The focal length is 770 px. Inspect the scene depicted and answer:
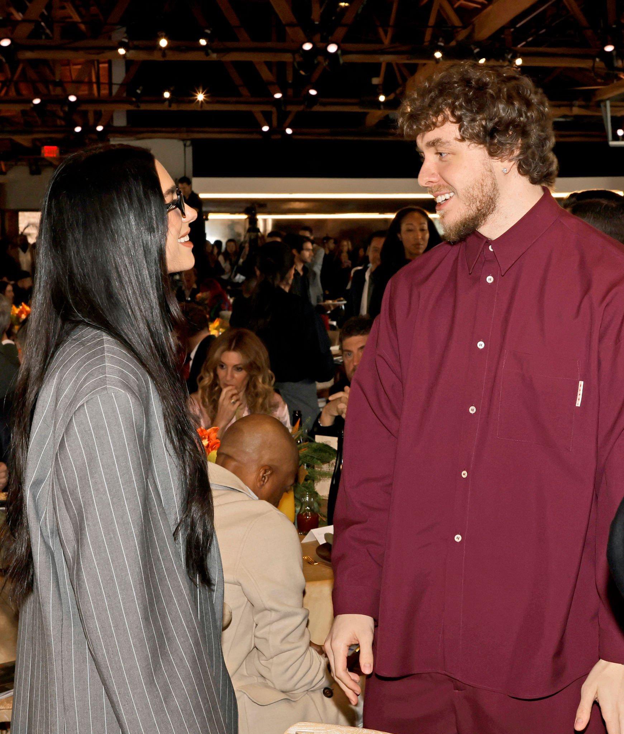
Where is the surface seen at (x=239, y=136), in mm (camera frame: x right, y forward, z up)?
(-1332, 14234, 4263)

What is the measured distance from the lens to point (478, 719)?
4.85ft

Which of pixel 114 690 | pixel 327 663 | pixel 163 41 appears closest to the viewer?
pixel 114 690

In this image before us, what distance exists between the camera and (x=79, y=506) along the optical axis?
3.44ft

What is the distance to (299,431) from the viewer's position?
9.71 ft

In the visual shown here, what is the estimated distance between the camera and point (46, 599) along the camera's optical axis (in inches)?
44.0

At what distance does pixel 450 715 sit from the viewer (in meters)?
1.52

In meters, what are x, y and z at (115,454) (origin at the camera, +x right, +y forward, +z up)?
(-0.27, 1.06, -0.12)

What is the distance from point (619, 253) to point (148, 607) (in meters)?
1.05

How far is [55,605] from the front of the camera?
1119mm

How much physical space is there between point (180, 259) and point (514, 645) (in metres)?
0.94

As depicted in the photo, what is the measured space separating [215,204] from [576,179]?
6.59m

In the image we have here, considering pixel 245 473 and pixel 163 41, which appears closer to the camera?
pixel 245 473

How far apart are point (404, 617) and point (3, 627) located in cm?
111

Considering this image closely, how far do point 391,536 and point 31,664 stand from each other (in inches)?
28.1

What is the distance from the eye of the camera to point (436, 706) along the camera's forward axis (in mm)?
1534

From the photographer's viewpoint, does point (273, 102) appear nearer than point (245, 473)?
No

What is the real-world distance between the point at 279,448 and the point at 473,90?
121cm

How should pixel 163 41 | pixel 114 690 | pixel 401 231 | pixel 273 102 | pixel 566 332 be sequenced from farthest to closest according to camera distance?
pixel 273 102 → pixel 163 41 → pixel 401 231 → pixel 566 332 → pixel 114 690

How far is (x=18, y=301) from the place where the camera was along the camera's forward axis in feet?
29.5

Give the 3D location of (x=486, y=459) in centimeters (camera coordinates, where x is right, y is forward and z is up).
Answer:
(33, 147, -18)

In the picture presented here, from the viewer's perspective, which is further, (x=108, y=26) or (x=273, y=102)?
(x=273, y=102)

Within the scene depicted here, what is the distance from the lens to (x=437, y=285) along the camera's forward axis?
1.64 m
